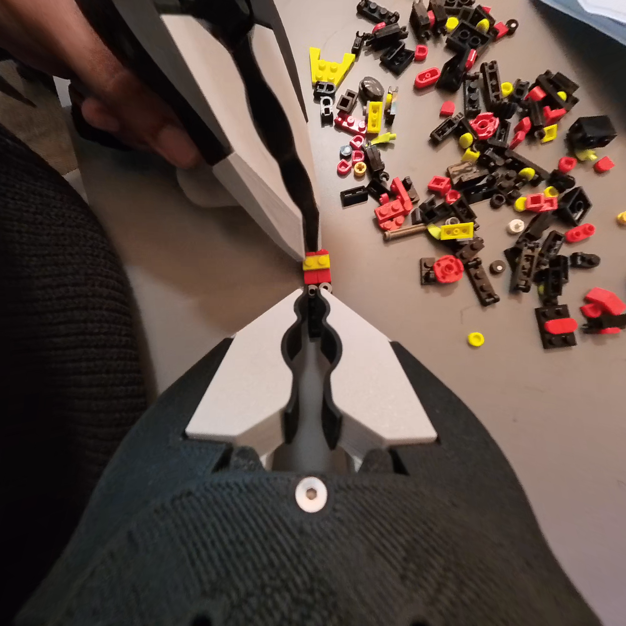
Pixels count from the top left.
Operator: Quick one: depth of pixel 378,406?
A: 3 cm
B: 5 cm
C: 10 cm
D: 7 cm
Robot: D
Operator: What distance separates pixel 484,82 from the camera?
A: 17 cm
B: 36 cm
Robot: A
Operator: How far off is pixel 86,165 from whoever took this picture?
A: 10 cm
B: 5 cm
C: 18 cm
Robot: C
